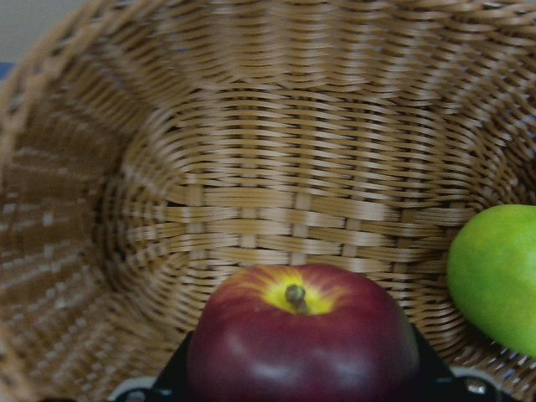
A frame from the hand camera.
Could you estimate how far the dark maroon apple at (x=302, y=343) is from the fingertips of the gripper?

2.0 inches

